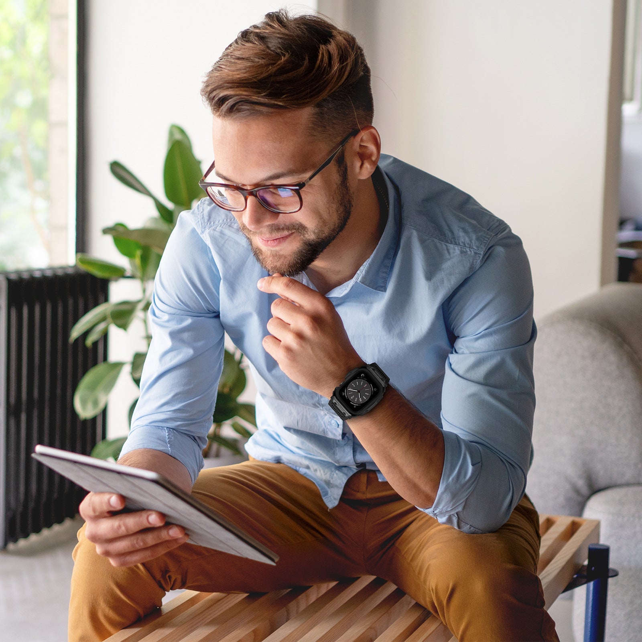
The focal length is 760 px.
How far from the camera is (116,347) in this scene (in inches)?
113

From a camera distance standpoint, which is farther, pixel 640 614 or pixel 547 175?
pixel 547 175

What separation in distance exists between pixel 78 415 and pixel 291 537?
1.62 m

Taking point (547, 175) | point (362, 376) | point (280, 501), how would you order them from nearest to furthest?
point (362, 376), point (280, 501), point (547, 175)

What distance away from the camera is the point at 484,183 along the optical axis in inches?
104

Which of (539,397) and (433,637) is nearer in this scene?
(433,637)

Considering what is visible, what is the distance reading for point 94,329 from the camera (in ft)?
8.16

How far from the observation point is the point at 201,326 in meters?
1.35

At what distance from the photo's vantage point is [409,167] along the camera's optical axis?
142 cm

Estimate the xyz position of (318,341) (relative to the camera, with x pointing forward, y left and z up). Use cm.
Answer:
(106, 0, -3)

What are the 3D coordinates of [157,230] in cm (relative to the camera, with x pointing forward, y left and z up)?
(217, 47, 26)

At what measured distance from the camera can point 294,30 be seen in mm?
1208

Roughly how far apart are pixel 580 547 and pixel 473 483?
536mm

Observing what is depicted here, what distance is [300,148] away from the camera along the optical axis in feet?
3.76

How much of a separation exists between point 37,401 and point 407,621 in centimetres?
176

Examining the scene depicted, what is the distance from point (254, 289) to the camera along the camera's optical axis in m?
1.31

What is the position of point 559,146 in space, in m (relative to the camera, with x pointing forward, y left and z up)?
(2.52, -0.79, 0.58)

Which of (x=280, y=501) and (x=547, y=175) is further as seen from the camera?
(x=547, y=175)

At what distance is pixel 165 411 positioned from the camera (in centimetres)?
128

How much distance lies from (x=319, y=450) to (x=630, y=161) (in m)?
3.65

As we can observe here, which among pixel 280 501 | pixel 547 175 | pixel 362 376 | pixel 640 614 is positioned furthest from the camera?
pixel 547 175

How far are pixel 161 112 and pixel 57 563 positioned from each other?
1.59m

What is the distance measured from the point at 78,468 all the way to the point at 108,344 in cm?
201
